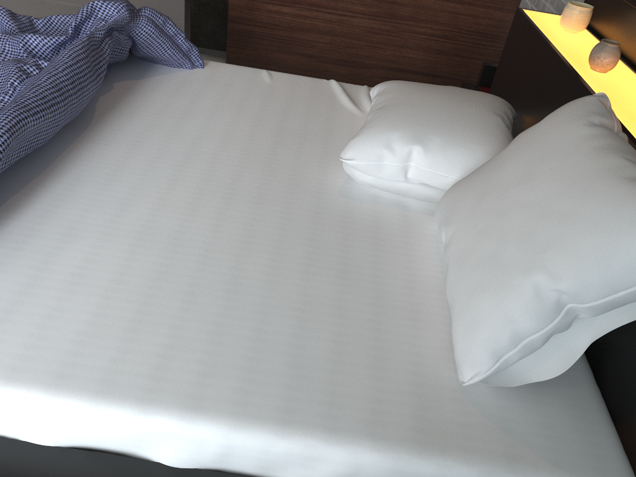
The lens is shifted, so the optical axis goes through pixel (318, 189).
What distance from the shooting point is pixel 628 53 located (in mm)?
1576

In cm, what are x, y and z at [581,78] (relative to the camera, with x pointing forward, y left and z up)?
(137, -66, 28)

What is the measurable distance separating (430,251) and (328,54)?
204 centimetres

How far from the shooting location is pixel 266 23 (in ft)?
9.84

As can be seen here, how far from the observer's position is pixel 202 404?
0.85 meters

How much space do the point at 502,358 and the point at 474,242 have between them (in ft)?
0.68

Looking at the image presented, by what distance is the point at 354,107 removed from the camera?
5.99ft

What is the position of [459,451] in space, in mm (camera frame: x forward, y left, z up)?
(839, -216, -401)

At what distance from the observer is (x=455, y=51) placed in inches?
118

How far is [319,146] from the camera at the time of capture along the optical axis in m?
1.59

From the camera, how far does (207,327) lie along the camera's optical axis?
97cm

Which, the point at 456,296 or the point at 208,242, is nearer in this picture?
the point at 456,296

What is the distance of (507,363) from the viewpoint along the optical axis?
0.91 m

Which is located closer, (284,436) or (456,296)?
(284,436)

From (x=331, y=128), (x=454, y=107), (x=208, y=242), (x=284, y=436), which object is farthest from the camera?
(x=331, y=128)

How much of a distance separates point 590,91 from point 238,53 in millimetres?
2180

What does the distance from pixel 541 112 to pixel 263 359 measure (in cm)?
109

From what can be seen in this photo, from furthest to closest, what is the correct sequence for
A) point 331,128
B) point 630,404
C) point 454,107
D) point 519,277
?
1. point 331,128
2. point 454,107
3. point 630,404
4. point 519,277

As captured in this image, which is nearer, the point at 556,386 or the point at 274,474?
the point at 274,474

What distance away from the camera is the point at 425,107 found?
147 cm

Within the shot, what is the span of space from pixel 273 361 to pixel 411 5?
2390 millimetres

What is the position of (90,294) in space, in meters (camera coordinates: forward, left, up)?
(1.00, 0.41, -0.19)

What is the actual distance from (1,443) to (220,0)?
2625 mm
